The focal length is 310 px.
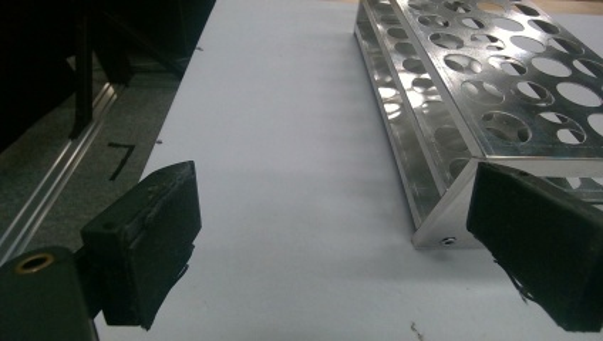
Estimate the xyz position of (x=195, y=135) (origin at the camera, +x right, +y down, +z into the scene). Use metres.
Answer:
(-0.074, -0.025, 0.216)

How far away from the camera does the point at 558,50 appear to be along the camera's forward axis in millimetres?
170

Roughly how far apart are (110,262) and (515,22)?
0.794 ft

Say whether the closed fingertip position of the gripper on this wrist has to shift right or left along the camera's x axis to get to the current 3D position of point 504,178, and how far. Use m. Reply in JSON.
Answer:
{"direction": "right", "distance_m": 0.045}

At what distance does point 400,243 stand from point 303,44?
0.716 ft

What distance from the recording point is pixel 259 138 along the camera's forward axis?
0.217 m

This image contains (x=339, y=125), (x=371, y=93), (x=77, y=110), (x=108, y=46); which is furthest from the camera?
(x=108, y=46)

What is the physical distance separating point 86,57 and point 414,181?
1188 mm

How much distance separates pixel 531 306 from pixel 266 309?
13.1 cm

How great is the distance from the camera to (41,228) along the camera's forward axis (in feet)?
2.815

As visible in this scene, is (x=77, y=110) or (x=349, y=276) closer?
(x=349, y=276)

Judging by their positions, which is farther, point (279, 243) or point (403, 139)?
point (403, 139)

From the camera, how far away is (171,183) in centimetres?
7.8

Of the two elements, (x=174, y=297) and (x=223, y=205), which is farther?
(x=223, y=205)

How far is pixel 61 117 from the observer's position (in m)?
1.139

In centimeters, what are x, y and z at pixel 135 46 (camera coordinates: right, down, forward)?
(-68.6, -51.7, 127.0)

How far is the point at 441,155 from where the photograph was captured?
0.150 metres

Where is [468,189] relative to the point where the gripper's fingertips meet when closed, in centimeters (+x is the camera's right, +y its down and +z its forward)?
(6.0, 0.0, 1.4)

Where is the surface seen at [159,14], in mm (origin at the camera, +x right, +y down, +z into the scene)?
(-550, -607, 1192)

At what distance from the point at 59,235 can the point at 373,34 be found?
0.979 metres

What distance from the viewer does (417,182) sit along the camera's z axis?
0.177 meters

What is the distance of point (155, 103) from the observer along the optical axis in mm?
1226

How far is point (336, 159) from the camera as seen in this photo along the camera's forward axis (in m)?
0.208

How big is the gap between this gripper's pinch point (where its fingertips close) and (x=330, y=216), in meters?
0.069

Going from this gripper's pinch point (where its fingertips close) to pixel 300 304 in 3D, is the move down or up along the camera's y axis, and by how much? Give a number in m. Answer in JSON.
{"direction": "down", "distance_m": 0.057}

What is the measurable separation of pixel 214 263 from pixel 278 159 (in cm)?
7.9

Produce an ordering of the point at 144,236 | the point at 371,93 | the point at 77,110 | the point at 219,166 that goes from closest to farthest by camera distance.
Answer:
the point at 144,236, the point at 219,166, the point at 371,93, the point at 77,110
